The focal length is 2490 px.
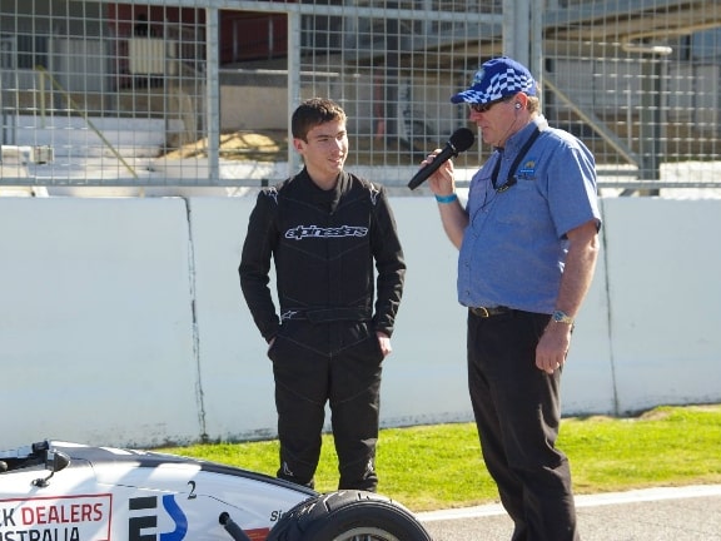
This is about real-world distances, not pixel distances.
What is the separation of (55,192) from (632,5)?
4.21 metres

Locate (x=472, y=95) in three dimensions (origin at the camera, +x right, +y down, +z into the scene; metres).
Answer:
(0.43, -0.67, 9.50)

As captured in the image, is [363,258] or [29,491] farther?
[363,258]

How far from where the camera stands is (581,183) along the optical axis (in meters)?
9.14

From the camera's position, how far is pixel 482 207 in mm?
9749

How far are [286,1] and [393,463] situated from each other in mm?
3663

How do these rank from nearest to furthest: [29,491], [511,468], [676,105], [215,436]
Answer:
1. [29,491]
2. [511,468]
3. [215,436]
4. [676,105]

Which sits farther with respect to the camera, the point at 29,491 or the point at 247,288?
the point at 247,288

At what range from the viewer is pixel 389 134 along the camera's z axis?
15625 millimetres

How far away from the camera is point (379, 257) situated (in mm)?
10672

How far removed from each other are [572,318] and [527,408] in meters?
0.45

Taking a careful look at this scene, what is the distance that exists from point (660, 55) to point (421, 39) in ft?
7.49

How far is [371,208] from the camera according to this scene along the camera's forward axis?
34.5 ft

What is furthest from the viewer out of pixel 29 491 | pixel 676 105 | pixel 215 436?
pixel 676 105

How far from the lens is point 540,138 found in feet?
30.9

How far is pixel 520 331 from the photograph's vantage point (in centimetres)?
944

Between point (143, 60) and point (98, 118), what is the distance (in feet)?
2.47

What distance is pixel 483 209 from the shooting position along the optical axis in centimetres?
971

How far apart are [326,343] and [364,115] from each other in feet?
18.3

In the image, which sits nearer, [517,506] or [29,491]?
[29,491]

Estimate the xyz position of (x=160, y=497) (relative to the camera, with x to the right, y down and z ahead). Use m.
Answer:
(-0.68, 0.78, 8.49)

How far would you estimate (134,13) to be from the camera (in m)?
15.3

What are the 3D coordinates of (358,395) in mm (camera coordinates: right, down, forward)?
(-8, 514, 10258)
